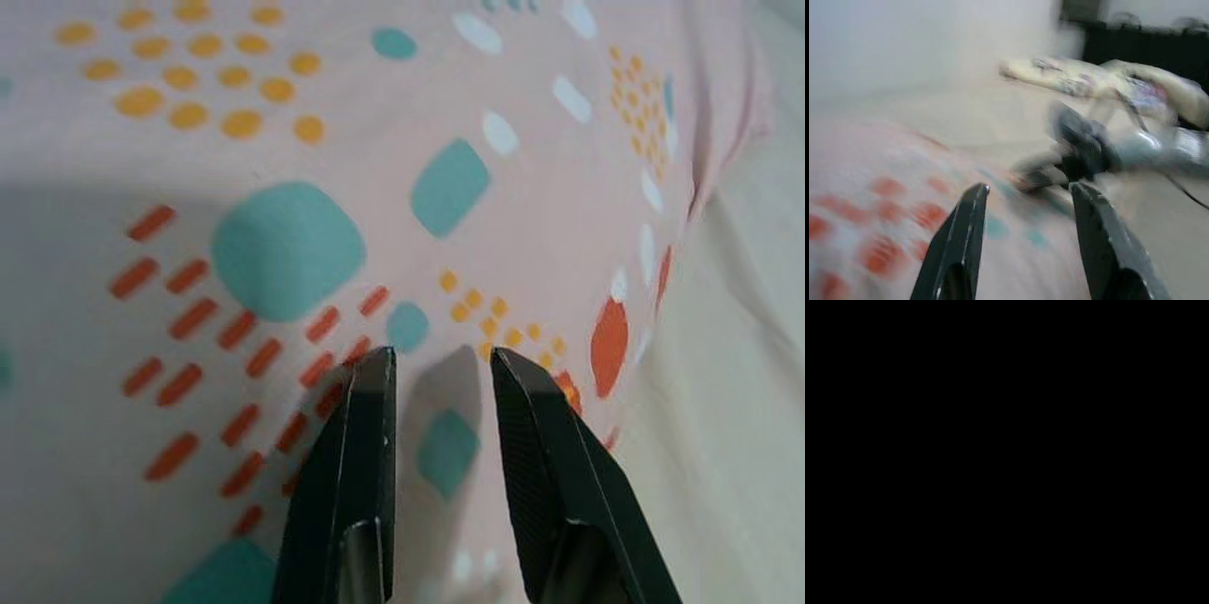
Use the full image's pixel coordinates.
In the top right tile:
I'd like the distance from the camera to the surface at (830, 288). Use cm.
about 24.3 cm

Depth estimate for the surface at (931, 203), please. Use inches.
about 13.3 in

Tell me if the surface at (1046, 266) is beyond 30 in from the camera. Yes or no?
no

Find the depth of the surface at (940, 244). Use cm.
about 7.3 cm

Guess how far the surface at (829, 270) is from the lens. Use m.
about 0.256 m

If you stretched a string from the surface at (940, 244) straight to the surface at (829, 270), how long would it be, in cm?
about 26.1 cm

